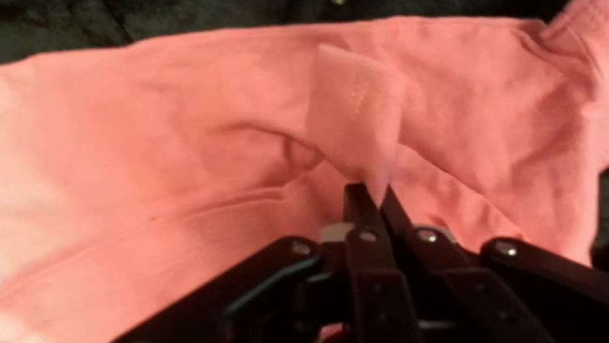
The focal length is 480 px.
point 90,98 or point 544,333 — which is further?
point 90,98

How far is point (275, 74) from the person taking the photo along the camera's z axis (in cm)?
18.1

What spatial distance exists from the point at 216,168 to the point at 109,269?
0.189 feet

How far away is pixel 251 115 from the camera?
0.598 feet

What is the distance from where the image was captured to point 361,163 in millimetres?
165

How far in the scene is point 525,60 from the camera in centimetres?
18.0

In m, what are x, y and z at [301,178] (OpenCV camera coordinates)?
(-0.001, 0.003, 0.190)

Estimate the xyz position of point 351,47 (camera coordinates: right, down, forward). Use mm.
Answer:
(18, -47, 182)

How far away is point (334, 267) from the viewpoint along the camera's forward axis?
0.123 meters

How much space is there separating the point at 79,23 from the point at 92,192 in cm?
6.5

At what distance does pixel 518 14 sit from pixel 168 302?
18.5cm

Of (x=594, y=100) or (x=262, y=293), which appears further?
(x=594, y=100)

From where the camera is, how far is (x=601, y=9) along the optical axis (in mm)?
163

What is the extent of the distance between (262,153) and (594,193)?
0.419 ft

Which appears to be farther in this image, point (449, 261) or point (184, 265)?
point (184, 265)

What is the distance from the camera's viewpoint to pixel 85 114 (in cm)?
17.9

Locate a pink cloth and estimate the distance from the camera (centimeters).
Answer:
(60,173), 18.3 centimeters

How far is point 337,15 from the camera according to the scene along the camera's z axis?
19.1 cm
